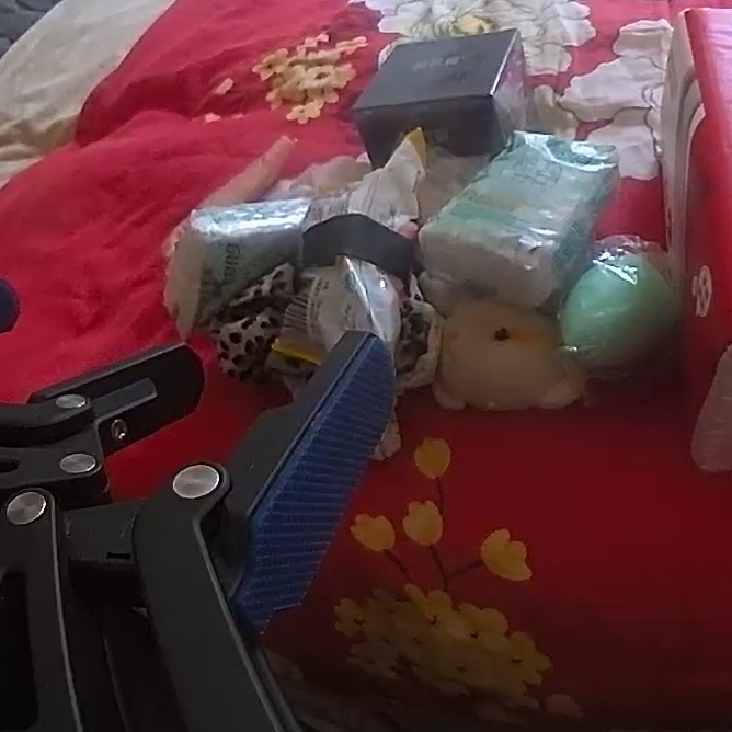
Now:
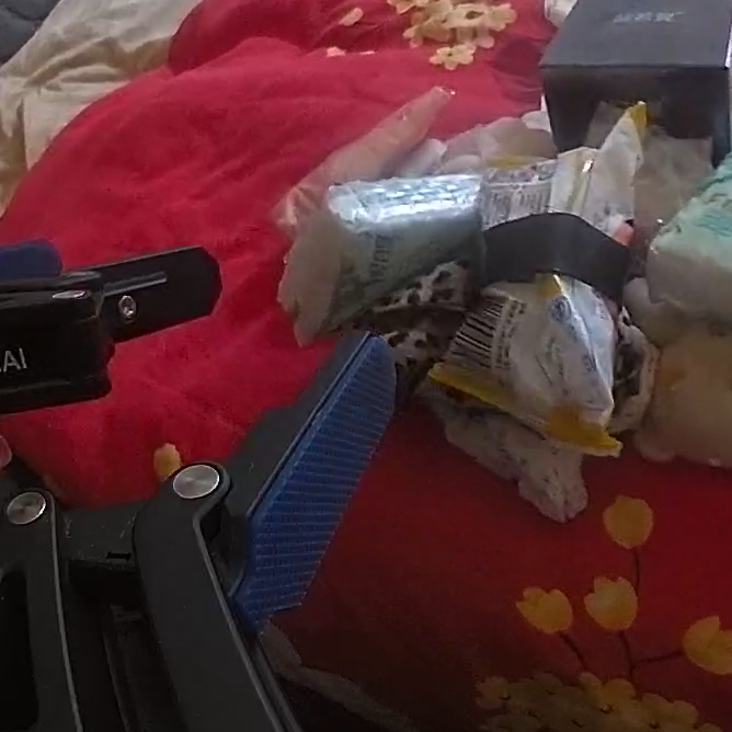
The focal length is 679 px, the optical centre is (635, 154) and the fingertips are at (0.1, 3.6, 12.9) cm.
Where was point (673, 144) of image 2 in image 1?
[457, 161]
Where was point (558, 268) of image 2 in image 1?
[349, 252]
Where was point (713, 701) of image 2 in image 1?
[518, 610]
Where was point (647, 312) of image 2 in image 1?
[437, 292]
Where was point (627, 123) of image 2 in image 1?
[407, 144]
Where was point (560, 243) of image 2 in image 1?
[355, 237]
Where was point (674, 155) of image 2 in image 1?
[458, 170]
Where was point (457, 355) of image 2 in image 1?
[288, 328]
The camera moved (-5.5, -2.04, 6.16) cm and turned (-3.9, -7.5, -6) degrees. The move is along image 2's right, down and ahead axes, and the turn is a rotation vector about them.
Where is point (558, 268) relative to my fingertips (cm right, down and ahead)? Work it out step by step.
In image 1: (349, 252)
Lens distortion: too large to triangulate
Depth by eye ~ 18.0 cm
Right of the camera = (x - centre x) * depth / focal length = (558 - 635) * 18.0 / 679 = -2.0 cm
Down from the camera = (y - centre y) * depth / focal length = (268 - 154) * 18.0 / 679 = 3.0 cm
Offset = (right, down, depth) - fingertips = (-2.0, 3.0, 18.0) - (0.1, 3.6, 12.9) = (-2.1, -0.6, 5.1) cm
Is that point where the fingertips would close? no
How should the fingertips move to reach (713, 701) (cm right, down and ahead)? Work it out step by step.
In image 1: (518, 610)
Lens distortion: too large to triangulate
Depth by eye ~ 15.4 cm
Right of the camera ~ 2.4 cm
Down from the camera ~ 16.5 cm
Offset = (right, down, depth) - fingertips = (2.4, 16.5, 15.4) - (0.1, 3.6, 12.9) = (2.3, 12.9, 2.5) cm
Is that point where the fingertips would close? no
